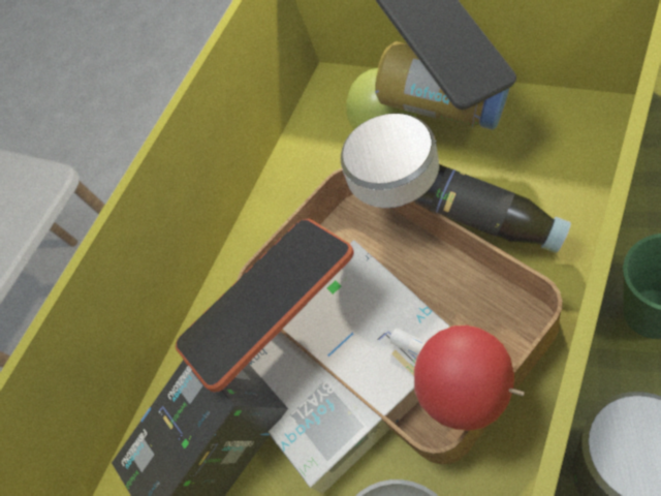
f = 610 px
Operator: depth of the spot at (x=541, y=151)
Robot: About 62.8 cm.
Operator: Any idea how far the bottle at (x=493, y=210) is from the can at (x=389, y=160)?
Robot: About 10.2 cm.
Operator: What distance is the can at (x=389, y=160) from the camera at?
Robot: About 52.1 cm.
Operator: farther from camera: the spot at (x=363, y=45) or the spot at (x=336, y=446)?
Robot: The spot at (x=363, y=45).
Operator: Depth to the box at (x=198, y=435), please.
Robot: About 47.3 cm.
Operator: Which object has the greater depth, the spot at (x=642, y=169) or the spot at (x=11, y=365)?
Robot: The spot at (x=642, y=169).
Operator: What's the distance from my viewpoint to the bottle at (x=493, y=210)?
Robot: About 53.4 cm.
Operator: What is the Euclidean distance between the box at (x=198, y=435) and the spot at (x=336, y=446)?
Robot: About 11.2 cm.
